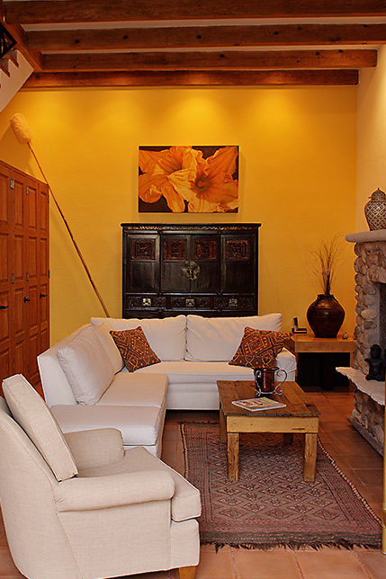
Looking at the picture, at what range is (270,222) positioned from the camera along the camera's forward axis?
26.8 feet

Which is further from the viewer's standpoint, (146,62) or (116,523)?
(146,62)

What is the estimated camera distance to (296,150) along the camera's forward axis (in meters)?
8.12

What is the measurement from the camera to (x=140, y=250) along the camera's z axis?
7.49 metres

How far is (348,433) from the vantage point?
217 inches

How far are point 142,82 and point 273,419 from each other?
205 inches

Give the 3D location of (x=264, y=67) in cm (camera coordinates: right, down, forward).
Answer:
(82, -256, 732)

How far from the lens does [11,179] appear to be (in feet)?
20.8

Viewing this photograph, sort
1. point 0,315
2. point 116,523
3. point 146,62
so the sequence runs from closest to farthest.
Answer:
1. point 116,523
2. point 0,315
3. point 146,62

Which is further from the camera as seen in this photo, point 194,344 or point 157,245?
point 157,245

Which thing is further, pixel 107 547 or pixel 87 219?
pixel 87 219

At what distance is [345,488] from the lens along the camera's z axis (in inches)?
167

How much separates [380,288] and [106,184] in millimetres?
3962

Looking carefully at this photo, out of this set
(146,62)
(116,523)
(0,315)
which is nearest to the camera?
(116,523)

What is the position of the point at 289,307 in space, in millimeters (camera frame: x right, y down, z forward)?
(1208, 225, 8231)

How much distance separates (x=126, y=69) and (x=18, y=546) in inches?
223

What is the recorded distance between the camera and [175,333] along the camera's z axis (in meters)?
6.31

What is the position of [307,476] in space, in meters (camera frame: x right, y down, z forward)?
(0.74, 1.21, 4.33)

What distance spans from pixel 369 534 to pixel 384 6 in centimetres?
435

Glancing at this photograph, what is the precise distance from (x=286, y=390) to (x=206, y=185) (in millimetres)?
3742

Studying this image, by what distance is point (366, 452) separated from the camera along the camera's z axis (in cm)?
500

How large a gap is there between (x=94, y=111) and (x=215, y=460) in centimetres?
504

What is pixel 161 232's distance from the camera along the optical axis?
749 cm
